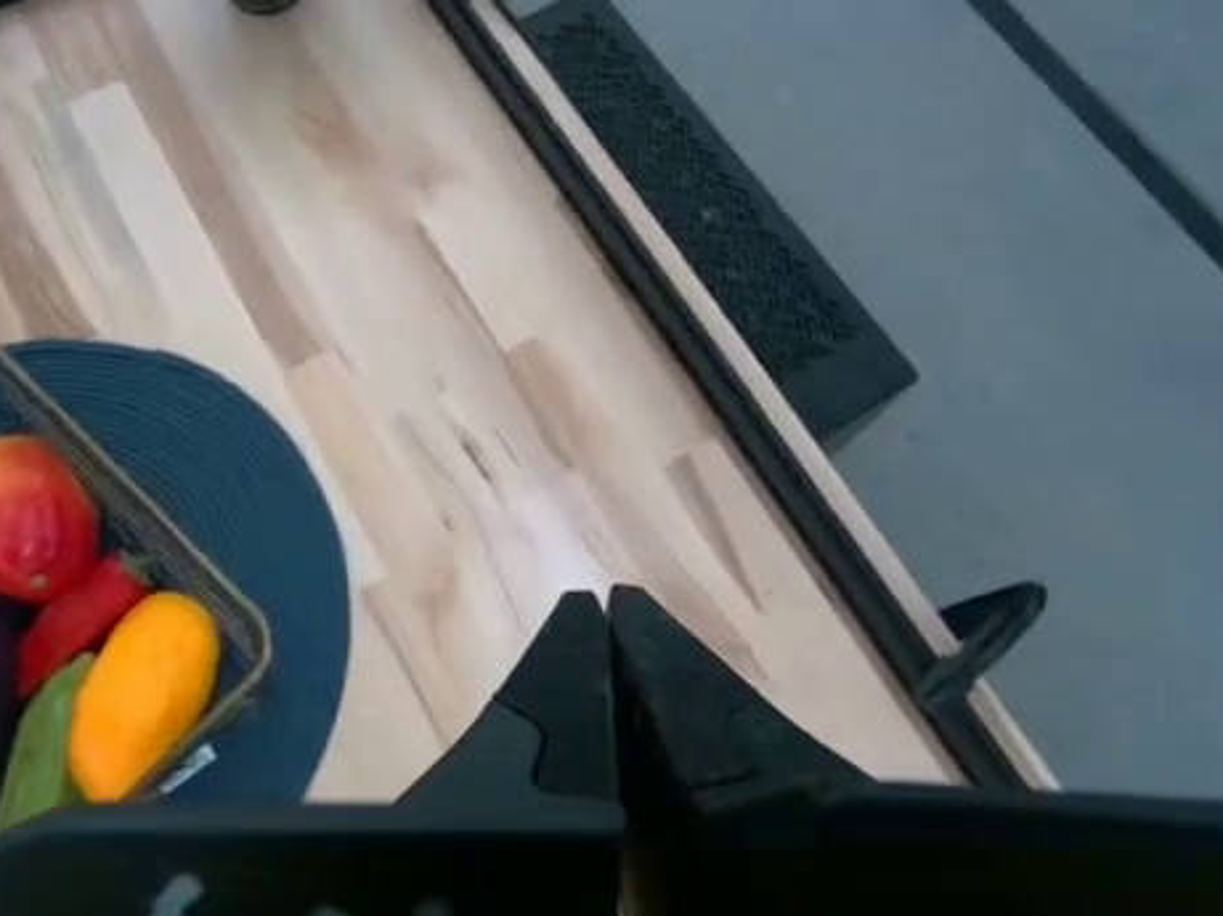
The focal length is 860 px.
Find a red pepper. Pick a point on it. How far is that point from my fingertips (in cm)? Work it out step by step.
Where the fingertips would meet: pixel (593, 630), depth: about 10.9 cm
Red pepper: pixel (80, 614), depth: about 46.3 cm
Forward = object depth - fingertip depth = 46.3 - 10.9 = 35.4 cm
Right of the fingertips: about -24.3 cm
Down from the fingertips: about 5.2 cm
Distance = sqrt(forward^2 + right^2 + down^2) = sqrt(35.4^2 + (-24.3)^2 + 5.2^2) = 43.3 cm
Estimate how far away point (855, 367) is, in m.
0.874
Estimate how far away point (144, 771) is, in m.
0.427
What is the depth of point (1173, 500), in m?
1.451
